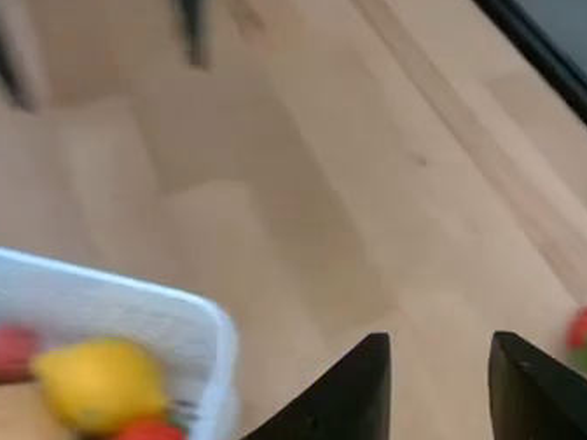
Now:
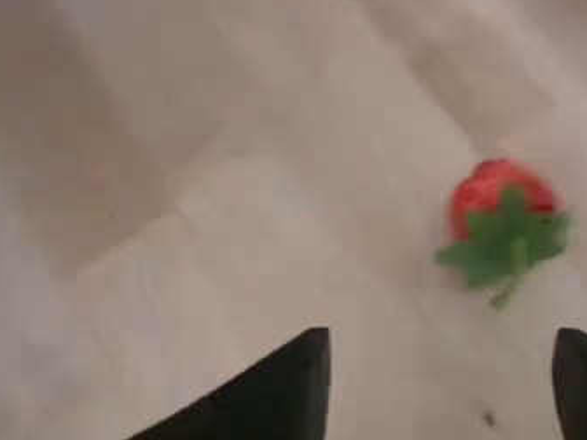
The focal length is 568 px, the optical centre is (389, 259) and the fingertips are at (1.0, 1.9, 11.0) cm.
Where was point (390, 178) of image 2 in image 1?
[528, 310]
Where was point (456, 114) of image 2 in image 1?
[565, 281]
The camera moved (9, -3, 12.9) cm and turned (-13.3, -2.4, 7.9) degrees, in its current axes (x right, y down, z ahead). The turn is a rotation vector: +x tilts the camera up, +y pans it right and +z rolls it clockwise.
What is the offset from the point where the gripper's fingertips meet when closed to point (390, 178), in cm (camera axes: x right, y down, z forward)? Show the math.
Match in image 1: (528, 310)
Lens distortion: small
With the camera's turn undone = (528, 310) rotated by (13.3, 2.4, -7.9) degrees = (552, 156)
Parallax in x = 552 - 390 = 162 px
Pixels from centre = 552 - 389 = 163 px
Depth = (focal length × move right - pixels from centre × move ahead) / parallax = (568 × 9 - 163 × 12.9) / 162 = (5112 - 2102.7) / 162 = 3009.3 / 162 = 18.6 cm
Right of the camera = (x - centre x) × depth / focal length = (390 - 389) × 18.6 / 568 = 0.0 cm
Down from the camera = (y - centre y) × depth / focal length = (178 - 259) × 18.6 / 568 = -2.7 cm
From the fingertips = (right, down, depth) - fingertips = (0.0, -2.7, 18.6) - (1.0, 1.9, 11.0) = (-1.0, -4.6, 7.6) cm
Between the fingers? no
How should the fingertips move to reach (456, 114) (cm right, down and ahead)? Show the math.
Match in image 1: (565, 281)
Lens distortion: small
With the camera's turn undone = (565, 281) rotated by (13.3, 2.4, -7.9) degrees = (588, 120)
Parallax in x = 588 - 456 = 132 px
Pixels from centre = 588 - 389 = 199 px
Depth = (focal length × move right - pixels from centre × move ahead) / parallax = (568 × 9 - 199 × 12.9) / 132 = (5112 - 2567.1) / 132 = 2544.9 / 132 = 19.3 cm
Right of the camera = (x - centre x) × depth / focal length = (456 - 389) × 19.3 / 568 = 2.3 cm
Down from the camera = (y - centre y) × depth / focal length = (114 - 259) × 19.3 / 568 = -4.9 cm
From the fingertips = (right, down, depth) - fingertips = (2.3, -4.9, 19.3) - (1.0, 1.9, 11.0) = (1.3, -6.8, 8.3) cm
Between the fingers? no
